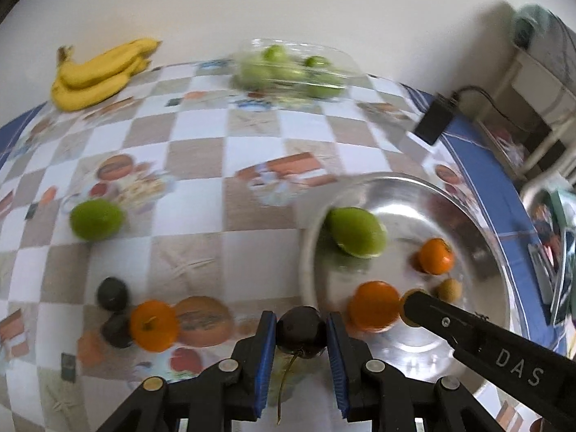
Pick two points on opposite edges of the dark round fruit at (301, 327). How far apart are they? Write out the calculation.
Actual size ≈ 2.6 cm
Edges: (301, 306), (301, 357)
Size in pixels = 357 - 306 = 51 px
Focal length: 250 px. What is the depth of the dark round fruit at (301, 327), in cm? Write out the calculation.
Depth = focal length * actual size / size in pixels = 250 * 2.6 / 51 = 12.7 cm
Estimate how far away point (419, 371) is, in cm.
18.8
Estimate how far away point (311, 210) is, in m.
0.238
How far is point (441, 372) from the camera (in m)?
0.190
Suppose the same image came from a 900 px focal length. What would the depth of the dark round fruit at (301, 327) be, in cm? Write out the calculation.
Depth = focal length * actual size / size in pixels = 900 * 2.6 / 51 = 45.9 cm
